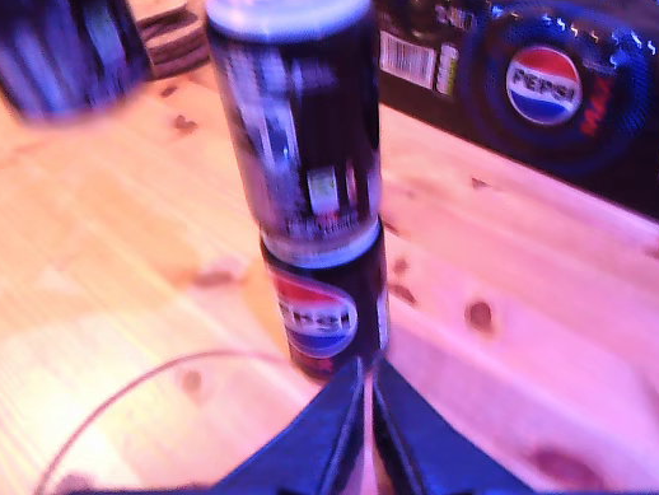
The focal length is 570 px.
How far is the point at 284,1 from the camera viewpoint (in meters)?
0.192

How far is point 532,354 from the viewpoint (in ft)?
1.126

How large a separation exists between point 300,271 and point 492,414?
5.49 inches

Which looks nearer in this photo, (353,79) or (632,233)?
(353,79)

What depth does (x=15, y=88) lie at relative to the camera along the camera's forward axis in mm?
222

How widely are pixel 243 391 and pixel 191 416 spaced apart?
0.106ft

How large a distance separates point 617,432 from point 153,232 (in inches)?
13.89

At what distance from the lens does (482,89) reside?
0.465 metres

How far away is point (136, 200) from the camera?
0.496m

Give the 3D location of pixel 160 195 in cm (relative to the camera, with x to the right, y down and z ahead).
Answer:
(-14.2, -4.4, 49.7)

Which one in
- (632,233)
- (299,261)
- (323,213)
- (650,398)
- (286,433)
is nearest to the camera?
(286,433)

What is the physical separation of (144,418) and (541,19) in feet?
1.225

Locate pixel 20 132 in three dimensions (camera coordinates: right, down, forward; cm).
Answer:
(-30.7, -11.4, 59.6)

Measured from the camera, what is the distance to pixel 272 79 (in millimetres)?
205

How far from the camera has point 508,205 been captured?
441 mm

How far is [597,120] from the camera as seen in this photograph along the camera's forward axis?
40.3 cm

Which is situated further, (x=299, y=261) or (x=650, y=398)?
(x=650, y=398)

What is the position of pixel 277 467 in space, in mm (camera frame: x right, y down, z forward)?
(-7, 32, 83)

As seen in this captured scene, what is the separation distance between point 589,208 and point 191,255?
0.994ft

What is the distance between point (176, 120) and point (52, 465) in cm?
35.6

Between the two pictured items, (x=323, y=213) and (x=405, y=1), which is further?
(x=405, y=1)

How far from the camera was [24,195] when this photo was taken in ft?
1.699

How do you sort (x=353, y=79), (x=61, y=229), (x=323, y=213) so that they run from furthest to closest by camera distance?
(x=61, y=229) → (x=323, y=213) → (x=353, y=79)
